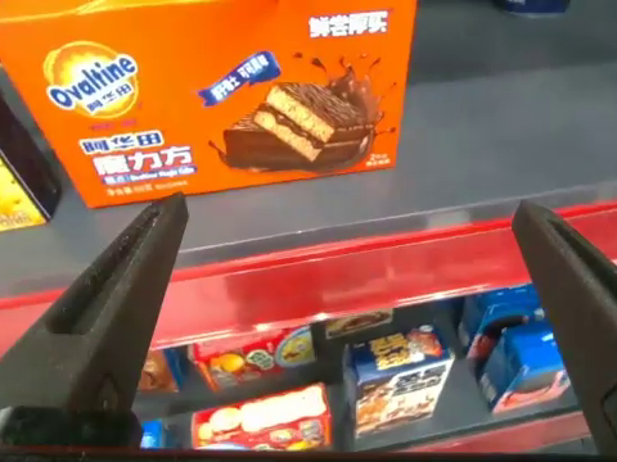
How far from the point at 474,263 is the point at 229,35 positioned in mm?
164

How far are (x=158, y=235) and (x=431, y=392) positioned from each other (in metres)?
0.445

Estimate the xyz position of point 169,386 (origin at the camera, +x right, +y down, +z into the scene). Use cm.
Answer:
(-18.7, 20.9, 56.4)

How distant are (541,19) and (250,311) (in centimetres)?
38.2

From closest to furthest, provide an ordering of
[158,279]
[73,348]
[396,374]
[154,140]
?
[73,348] → [158,279] → [154,140] → [396,374]

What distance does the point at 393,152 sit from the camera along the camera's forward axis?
243 mm

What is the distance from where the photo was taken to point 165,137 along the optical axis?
0.211m

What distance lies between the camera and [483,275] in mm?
224

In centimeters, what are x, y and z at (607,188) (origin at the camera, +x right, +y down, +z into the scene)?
(17.6, -2.5, 24.3)

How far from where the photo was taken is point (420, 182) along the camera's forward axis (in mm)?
243

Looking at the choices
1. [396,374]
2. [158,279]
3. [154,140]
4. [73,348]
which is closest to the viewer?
[73,348]

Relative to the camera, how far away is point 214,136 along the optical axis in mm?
216

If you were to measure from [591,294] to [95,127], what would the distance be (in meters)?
0.205

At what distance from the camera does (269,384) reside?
57.5 centimetres

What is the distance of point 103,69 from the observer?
0.181 meters

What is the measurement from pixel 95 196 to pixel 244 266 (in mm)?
93

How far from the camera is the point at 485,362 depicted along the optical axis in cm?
56.5

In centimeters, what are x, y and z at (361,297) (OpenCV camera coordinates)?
(2.9, 3.5, 22.4)

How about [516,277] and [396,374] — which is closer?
[516,277]

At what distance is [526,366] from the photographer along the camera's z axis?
44.1 cm

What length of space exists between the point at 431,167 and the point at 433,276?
0.069 metres

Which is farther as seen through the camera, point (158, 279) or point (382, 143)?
point (382, 143)
